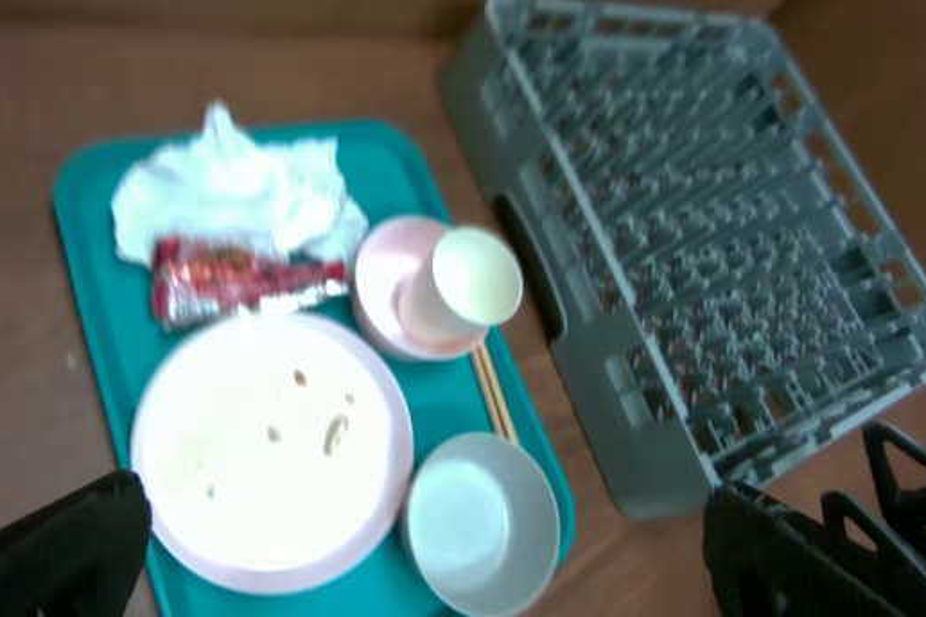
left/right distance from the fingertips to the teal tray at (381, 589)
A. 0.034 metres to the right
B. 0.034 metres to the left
B
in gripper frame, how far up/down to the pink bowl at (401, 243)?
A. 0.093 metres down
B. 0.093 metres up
A
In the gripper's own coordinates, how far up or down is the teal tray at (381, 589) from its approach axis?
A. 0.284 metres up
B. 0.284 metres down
B
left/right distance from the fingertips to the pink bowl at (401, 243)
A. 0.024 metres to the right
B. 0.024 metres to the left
B
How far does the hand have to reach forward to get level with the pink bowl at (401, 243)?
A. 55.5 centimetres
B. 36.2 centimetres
B
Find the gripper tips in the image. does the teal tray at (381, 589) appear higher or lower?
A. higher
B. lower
B
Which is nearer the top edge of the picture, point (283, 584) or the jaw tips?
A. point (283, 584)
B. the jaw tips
B
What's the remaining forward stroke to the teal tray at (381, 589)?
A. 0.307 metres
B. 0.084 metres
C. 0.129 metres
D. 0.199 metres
D
